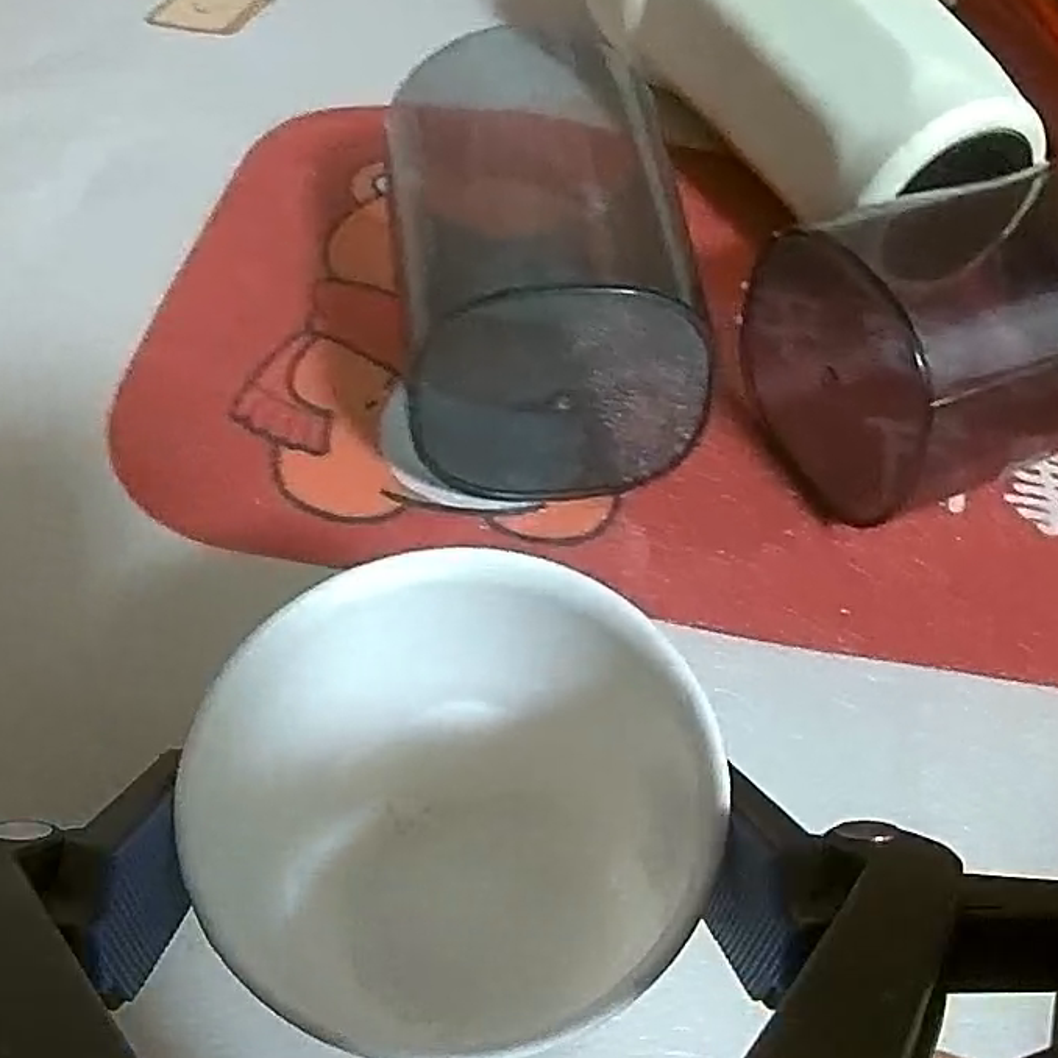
the small white cup width (cm):
6
